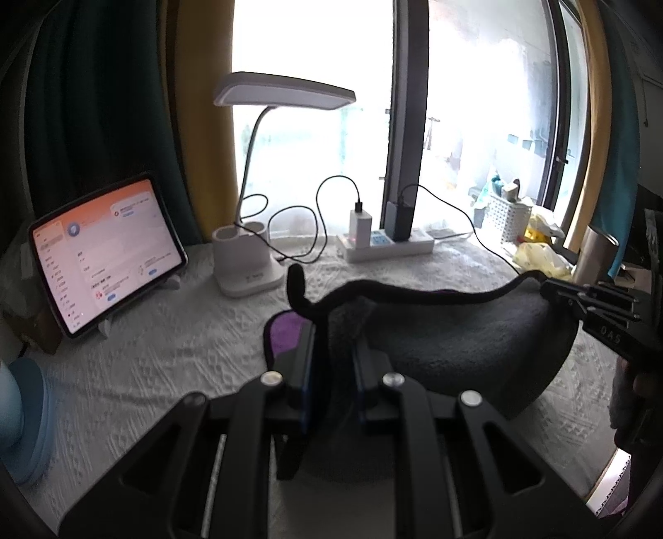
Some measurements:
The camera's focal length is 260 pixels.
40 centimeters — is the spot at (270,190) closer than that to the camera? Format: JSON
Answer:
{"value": false}
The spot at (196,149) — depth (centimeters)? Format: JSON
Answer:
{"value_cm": 34.1}
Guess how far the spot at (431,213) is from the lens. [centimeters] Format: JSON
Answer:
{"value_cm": 68.4}
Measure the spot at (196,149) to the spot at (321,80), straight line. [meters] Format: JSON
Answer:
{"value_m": 0.315}
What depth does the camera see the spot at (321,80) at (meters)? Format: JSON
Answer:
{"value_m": 0.448}
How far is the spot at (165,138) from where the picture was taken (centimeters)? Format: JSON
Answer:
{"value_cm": 30.4}
